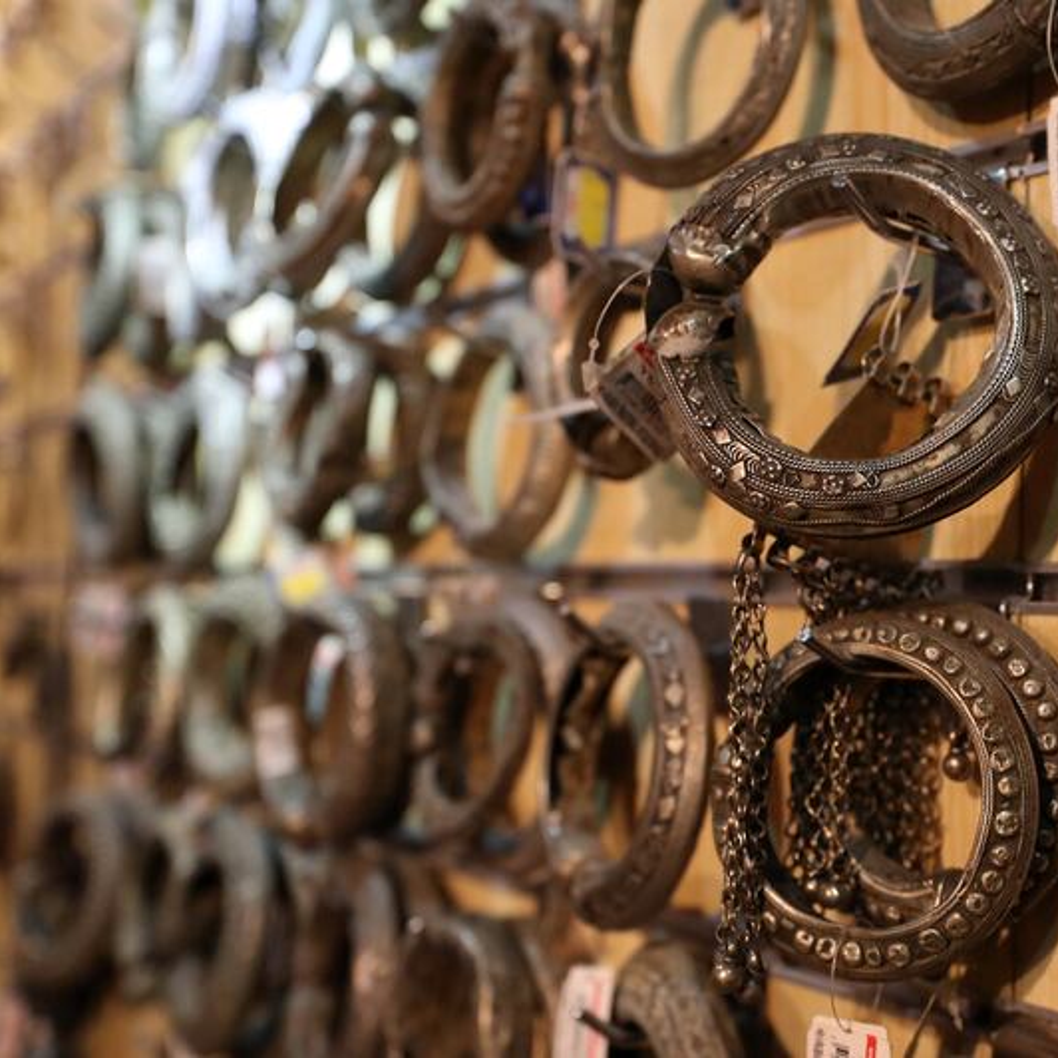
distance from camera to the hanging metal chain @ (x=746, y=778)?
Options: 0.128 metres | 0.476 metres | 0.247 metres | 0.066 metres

0.476 metres

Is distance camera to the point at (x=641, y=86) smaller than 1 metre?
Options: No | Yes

Yes

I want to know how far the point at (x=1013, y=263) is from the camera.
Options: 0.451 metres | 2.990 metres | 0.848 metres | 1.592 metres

0.451 metres

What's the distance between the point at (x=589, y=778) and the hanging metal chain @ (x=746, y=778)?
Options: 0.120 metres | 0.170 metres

0.120 metres

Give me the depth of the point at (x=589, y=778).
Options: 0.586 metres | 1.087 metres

0.586 metres

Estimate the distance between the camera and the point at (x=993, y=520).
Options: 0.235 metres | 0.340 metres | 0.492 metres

0.492 metres

